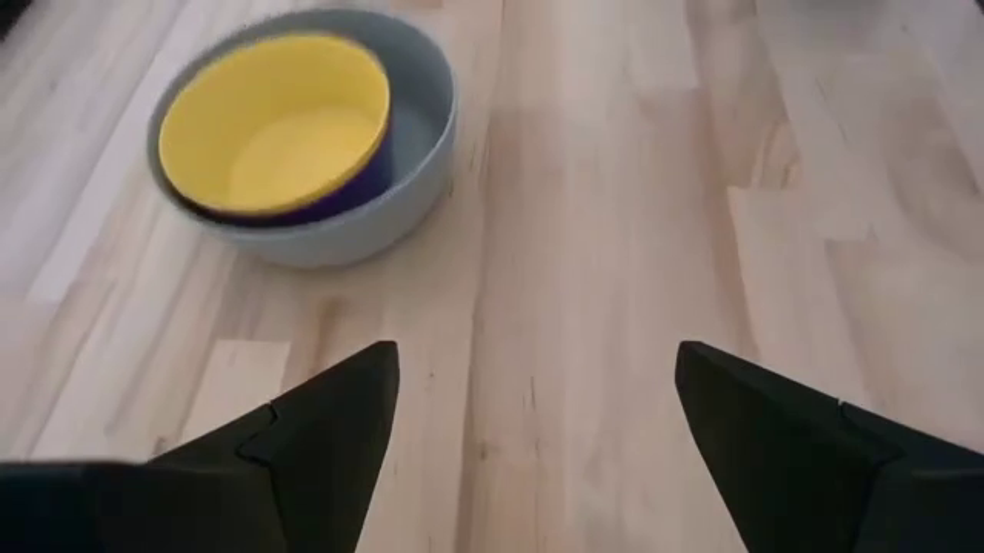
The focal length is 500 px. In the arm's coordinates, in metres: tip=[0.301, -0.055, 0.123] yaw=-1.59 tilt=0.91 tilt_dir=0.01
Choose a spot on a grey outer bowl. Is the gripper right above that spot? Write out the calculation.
Grey outer bowl: pixel (335, 240)
Going straight down, the gripper lands at: (531, 481)
Gap right in the picture: about -0.090 m
Gap up in the picture: about 0.100 m
Picture right, in the arm's axes = (cos(yaw), sin(yaw)) = (cos(-1.59), sin(-1.59)) = (-0.019, -1.000)
Picture up, in the arm's axes = (-sin(yaw), cos(yaw)) = (1.000, -0.019)
Move = gap right * picture right + gap up * picture up = -0.090 * (-0.019, -1.000) + 0.100 * (1.000, -0.019) = (0.102, 0.088) m
New position = tip + move = (0.301, -0.055) + (0.102, 0.088) = (0.403, 0.033) m
Distance to move = sqrt(0.102^2 + 0.088^2) = 0.135 m
Lined up (within 0.02 m)? 0.135 >= 0.02, so no
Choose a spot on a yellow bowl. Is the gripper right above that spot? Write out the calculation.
Yellow bowl: pixel (279, 115)
Going straight down, the gripper lands at: (531, 481)
Gap right in the picture: about -0.141 m
Gap up in the picture: about 0.194 m
Picture right, in the arm's axes = (cos(yaw), sin(yaw)) = (cos(-1.59), sin(-1.59)) = (-0.019, -1.000)
Picture up, in the arm's axes = (-sin(yaw), cos(yaw)) = (1.000, -0.019)
Move = gap right * picture right + gap up * picture up = -0.141 * (-0.019, -1.000) + 0.194 * (1.000, -0.019) = (0.197, 0.137) m
New position = tip + move = (0.301, -0.055) + (0.197, 0.137) = (0.498, 0.082) m
Distance to move = sqrt(0.197^2 + 0.137^2) = 0.240 m
Lined up (within 0.02 m)? 0.240 >= 0.02, so no
